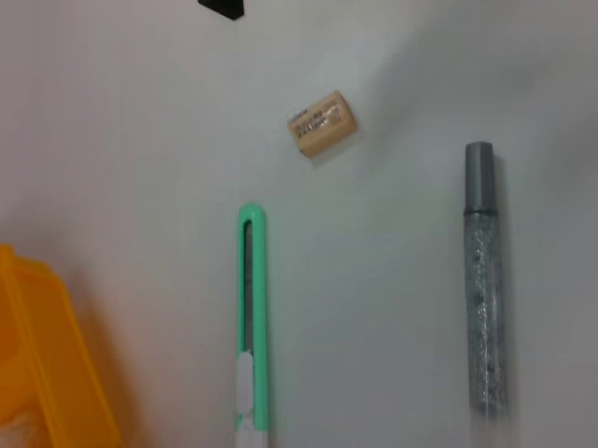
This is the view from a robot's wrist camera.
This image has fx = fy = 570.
Which is at a greater distance from the camera, the point at (424, 333) or the eraser? (Use n/a if it's out of view.)
the eraser

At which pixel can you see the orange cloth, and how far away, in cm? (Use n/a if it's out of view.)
n/a

Distance, the point at (274, 390) to the point at (469, 110)? I need it in cm.
approx. 16.3 cm

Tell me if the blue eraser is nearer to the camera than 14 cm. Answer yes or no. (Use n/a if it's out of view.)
n/a

